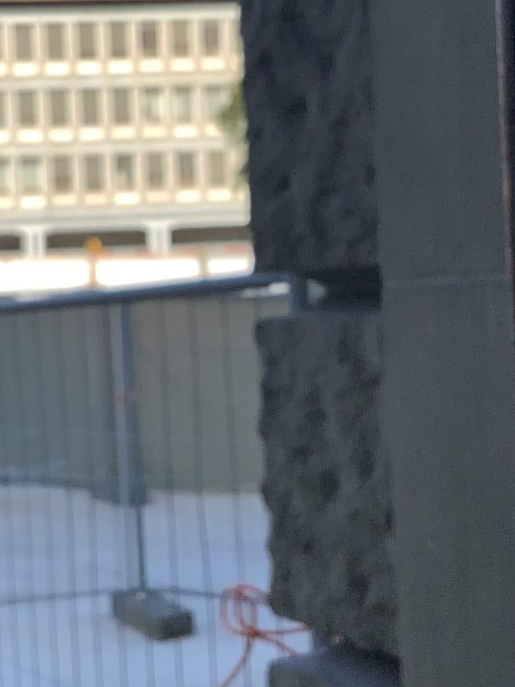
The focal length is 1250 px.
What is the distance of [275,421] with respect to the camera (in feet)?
6.02

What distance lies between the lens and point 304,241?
173cm

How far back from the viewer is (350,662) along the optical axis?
67.2 inches

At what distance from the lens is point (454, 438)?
1416 millimetres

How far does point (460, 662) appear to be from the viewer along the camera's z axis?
1431 millimetres

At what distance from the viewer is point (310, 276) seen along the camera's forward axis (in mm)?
1725

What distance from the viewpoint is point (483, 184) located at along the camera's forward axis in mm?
1339

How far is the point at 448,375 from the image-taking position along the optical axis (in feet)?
4.67
